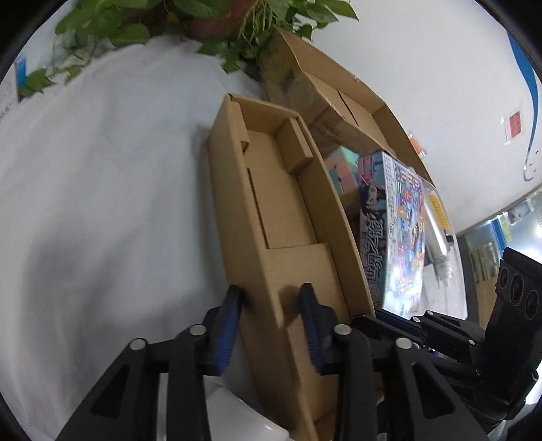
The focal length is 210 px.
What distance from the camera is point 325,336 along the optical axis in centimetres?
7.3

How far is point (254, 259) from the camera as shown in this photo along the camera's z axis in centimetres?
10.8

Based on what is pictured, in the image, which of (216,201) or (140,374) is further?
(216,201)

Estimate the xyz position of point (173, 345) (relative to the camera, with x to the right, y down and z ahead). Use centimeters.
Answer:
(-3.6, 4.3, 6.3)

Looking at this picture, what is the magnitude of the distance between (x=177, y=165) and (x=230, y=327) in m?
0.135

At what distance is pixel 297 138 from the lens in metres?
0.173

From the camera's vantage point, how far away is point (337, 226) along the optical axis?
15.7cm

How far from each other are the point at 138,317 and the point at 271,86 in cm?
29.9

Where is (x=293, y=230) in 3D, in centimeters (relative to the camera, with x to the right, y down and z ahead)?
(1.9, 0.0, 16.7)

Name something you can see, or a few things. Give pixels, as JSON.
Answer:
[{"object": "white-covered counter", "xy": [102, 190]}]

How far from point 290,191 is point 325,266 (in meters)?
0.073

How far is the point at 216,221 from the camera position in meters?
0.155

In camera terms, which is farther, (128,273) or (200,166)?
(200,166)

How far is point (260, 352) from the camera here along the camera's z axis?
0.355ft

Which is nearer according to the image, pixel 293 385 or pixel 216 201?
pixel 293 385

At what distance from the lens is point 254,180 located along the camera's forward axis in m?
0.166

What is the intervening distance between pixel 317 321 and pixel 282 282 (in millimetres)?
45

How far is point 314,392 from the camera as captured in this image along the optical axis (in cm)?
10.6
